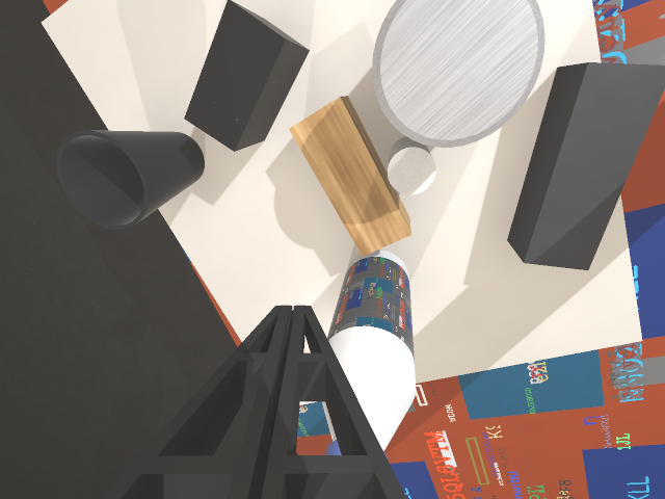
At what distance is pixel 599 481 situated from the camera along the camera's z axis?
0.386 meters

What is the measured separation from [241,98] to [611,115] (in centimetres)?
22.7

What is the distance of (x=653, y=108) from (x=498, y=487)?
43.1 cm

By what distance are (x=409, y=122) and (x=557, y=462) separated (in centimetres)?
42.9

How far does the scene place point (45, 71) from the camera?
1159 millimetres

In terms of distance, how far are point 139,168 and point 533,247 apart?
274mm

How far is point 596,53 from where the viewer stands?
229 mm

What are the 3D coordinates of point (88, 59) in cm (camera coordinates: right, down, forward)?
(-20.5, -16.0, 28.9)

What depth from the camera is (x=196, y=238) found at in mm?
344

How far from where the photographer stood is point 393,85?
0.159 m

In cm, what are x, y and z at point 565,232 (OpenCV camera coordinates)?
(16.2, -1.2, 23.8)

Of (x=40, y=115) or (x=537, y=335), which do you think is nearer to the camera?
(x=537, y=335)

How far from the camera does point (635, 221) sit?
0.878 feet

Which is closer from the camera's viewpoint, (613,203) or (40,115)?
(613,203)

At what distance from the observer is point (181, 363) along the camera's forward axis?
163.8 centimetres

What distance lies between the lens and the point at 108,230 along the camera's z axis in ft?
4.553

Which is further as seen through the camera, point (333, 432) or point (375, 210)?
point (375, 210)

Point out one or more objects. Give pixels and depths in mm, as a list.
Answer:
- cylinder (410, 166): 221 mm
- block (352, 176): 249 mm
- cup (117, 180): 272 mm
- bottle (375, 342): 199 mm
- can (456, 67): 152 mm
